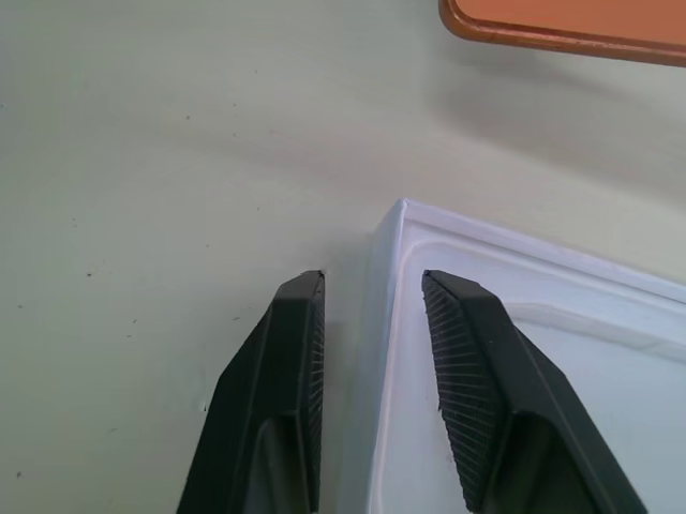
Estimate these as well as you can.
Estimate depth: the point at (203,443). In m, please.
0.058
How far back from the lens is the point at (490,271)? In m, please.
0.123
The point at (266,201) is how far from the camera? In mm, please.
130
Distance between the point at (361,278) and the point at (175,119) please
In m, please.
0.079
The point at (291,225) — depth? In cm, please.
12.8
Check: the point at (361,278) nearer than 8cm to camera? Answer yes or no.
no
